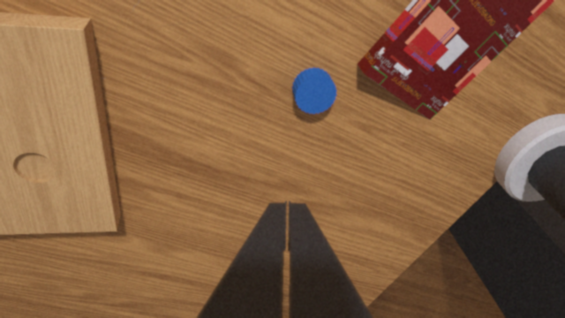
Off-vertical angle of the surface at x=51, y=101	90 deg
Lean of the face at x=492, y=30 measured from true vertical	79 deg
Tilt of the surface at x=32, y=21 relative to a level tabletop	89 deg
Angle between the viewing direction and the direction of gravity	38 deg
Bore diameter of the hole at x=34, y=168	27 mm
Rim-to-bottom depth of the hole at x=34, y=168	4 mm
